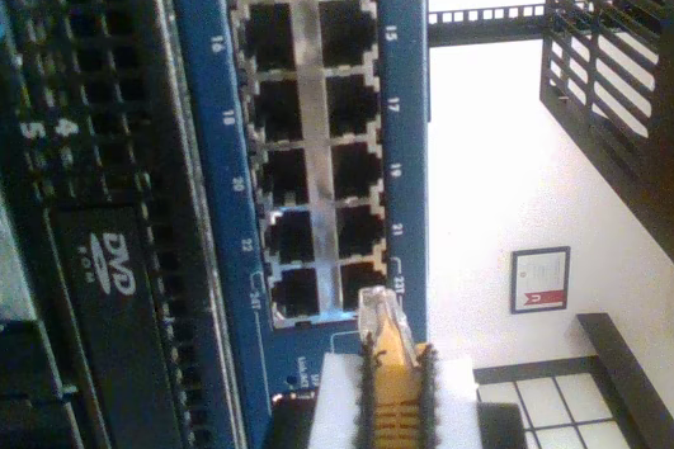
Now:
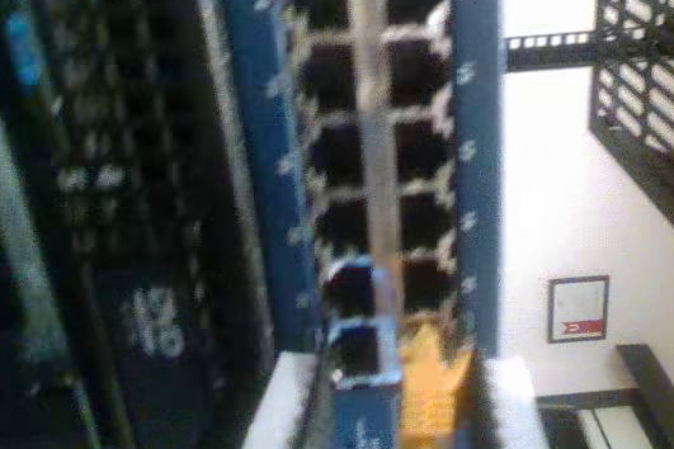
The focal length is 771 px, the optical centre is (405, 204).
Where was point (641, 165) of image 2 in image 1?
[587, 132]
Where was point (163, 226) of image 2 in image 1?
[115, 173]
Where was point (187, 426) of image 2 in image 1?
[143, 360]
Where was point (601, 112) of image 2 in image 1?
[552, 82]
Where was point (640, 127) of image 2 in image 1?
[586, 95]
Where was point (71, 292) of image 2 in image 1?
[32, 235]
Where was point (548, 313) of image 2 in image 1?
[511, 284]
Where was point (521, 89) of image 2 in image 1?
[482, 62]
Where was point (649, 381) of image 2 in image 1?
[608, 348]
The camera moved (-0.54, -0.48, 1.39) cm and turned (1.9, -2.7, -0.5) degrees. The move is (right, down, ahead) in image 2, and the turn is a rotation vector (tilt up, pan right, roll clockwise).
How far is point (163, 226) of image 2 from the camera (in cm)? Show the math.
Same point in image 1: (115, 173)
Lens distortion: small
Corrected for the turn = (115, 173) rotated by (-1.9, 2.7, 0.5) degrees = (156, 197)
Shift in y = 197 − 226 = -29 px
Pixels from centre = 197 − 204 = -7 px
Depth = (focal length × move down − pixels from centre × move ahead) ÷ shift = (771 × (-0.48) − (-7) × 1.39) ÷ (-29) = (-370.08 − (-9.73)) ÷ (-29) = -360.35 ÷ (-29) = 12.4 cm
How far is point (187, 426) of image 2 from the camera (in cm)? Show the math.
Same point in image 1: (143, 360)
Lens distortion: small
Corrected for the turn = (143, 360) rotated by (-1.9, 2.7, 0.5) degrees = (180, 382)
Shift in y = 382 − 426 = -44 px
Pixels from centre = 382 − 204 = 178 px
Depth = (focal length × move down − pixels from centre × move ahead) ÷ shift = (771 × (-0.48) − 178 × 1.39) ÷ (-44) = (-370.08 − 247.42) ÷ (-44) = -617.5 ÷ (-44) = 14.0 cm
